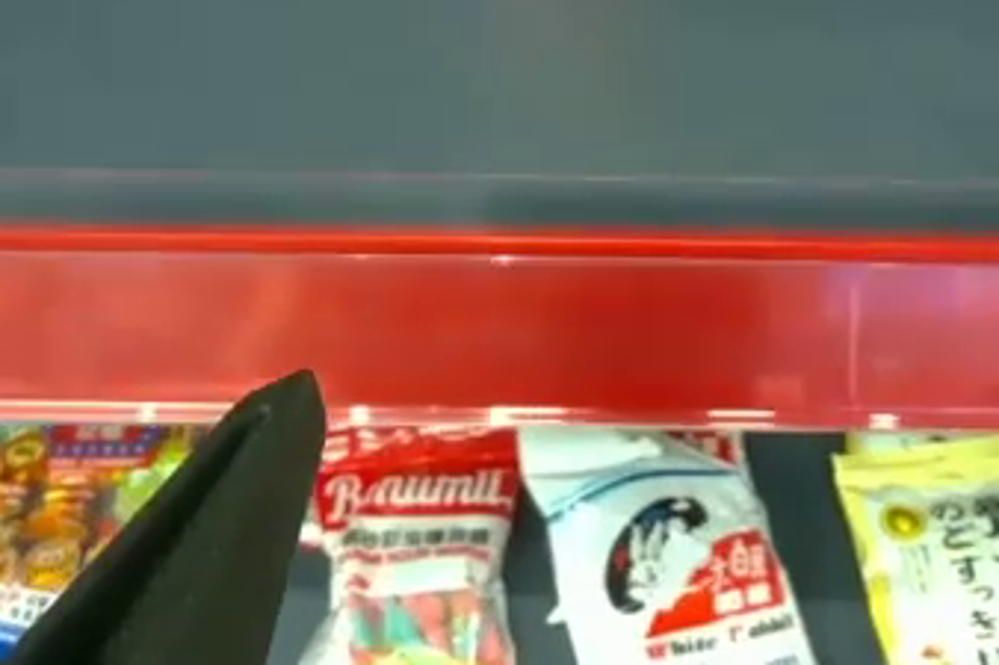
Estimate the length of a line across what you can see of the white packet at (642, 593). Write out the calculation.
Real size ≈ 12.4 cm
Edge pixels: (558, 618), (776, 554)
Apparent size = √((776 − 558)² + (618 − 554)²) = 227 px
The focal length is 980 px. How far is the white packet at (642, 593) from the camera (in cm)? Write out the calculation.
Depth = focal length × real size / apparent size = 980 × 12.4 / 227 = 53.5 cm
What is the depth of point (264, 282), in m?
0.177
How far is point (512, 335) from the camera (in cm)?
18.1
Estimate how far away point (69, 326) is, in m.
0.182
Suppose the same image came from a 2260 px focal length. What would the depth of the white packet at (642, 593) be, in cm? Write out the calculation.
Depth = focal length × real size / apparent size = 2260 × 12.4 / 227 = 123.5 cm
